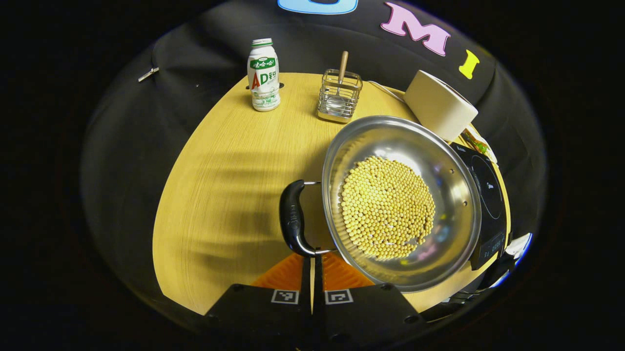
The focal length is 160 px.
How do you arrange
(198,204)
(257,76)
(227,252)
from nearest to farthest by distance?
(227,252) → (198,204) → (257,76)

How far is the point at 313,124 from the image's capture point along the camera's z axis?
30.0 centimetres

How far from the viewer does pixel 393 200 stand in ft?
0.731

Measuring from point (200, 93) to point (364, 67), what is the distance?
2.345 feet

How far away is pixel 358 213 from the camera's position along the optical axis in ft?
0.678

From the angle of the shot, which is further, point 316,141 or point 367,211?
point 316,141

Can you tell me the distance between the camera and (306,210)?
20.9cm

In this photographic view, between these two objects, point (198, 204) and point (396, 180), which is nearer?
point (198, 204)

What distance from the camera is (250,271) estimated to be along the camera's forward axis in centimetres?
15.6

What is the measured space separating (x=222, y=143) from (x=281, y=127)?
0.392 feet

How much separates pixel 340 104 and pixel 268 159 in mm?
184

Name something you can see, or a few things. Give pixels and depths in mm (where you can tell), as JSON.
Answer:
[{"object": "white bottle", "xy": [264, 75], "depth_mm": 222}, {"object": "wire basket", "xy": [339, 97]}, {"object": "induction cooktop", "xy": [488, 195]}, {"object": "wooden table", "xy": [219, 171], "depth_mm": 224}, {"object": "pot", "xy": [442, 161], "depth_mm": 224}]

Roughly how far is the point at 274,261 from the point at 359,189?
0.165 meters

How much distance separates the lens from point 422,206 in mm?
218

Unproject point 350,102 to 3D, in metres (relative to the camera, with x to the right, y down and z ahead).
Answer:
(0.074, -0.171, 0.265)

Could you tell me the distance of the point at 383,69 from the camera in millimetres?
457

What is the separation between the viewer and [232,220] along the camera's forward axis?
0.189 metres

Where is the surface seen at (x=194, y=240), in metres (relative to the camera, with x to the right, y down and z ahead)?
(-0.171, 0.101, 0.162)
